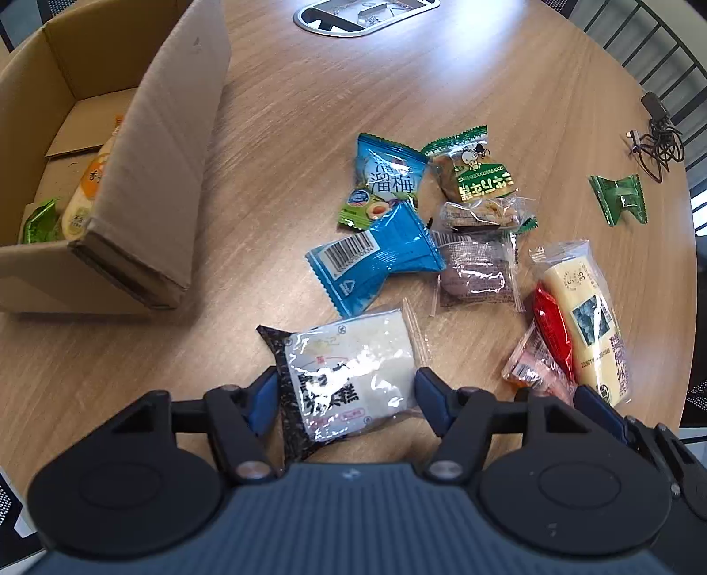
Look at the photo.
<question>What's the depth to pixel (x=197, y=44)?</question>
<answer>12.2 centimetres</answer>
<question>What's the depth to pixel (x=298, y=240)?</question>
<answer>18.5 centimetres</answer>
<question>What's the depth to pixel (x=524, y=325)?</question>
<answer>19.6 centimetres</answer>
